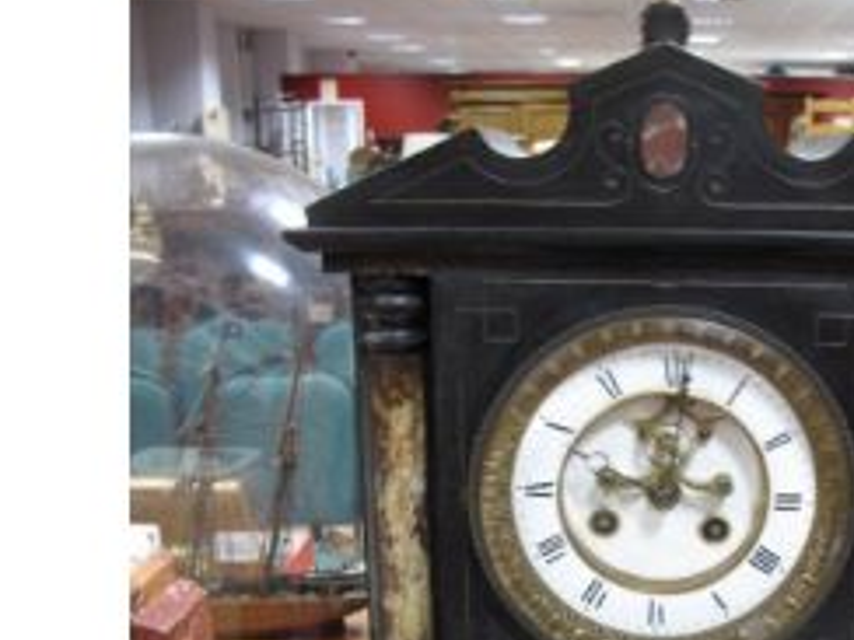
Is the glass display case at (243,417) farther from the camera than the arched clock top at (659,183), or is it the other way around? The glass display case.
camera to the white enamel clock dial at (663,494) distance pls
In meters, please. 0.789 m.
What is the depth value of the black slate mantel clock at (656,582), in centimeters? 79.9 cm.
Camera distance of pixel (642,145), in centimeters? 75.3 cm.
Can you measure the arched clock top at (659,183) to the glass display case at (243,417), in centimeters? 47.9 cm.
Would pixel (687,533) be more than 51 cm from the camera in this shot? Yes.
